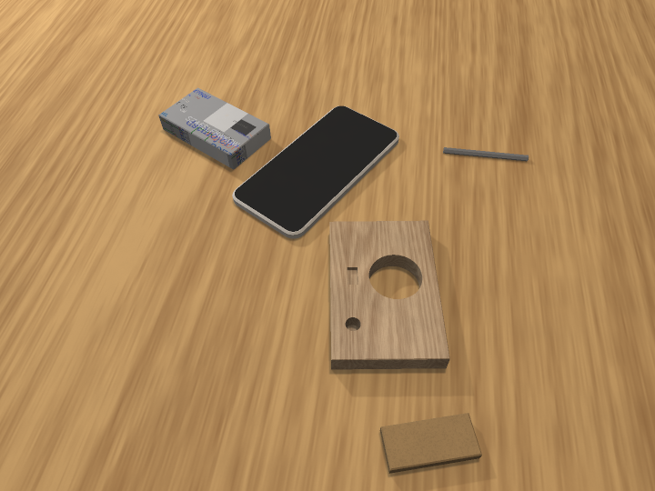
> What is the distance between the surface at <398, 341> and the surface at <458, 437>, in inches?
Around 2.7 inches
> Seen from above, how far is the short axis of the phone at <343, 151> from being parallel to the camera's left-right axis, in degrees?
Around 39 degrees
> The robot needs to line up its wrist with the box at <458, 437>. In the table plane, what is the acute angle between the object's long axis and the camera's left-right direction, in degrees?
Around 9 degrees
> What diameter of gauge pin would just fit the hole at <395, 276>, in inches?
Around 1.5 inches
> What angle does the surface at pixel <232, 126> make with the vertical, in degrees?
Around 90 degrees
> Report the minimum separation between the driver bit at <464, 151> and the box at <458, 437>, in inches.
Around 9.5 inches
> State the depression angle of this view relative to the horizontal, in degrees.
Around 53 degrees
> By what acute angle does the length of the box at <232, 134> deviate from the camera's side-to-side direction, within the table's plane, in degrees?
Around 37 degrees
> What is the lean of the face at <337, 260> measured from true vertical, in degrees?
Around 90 degrees
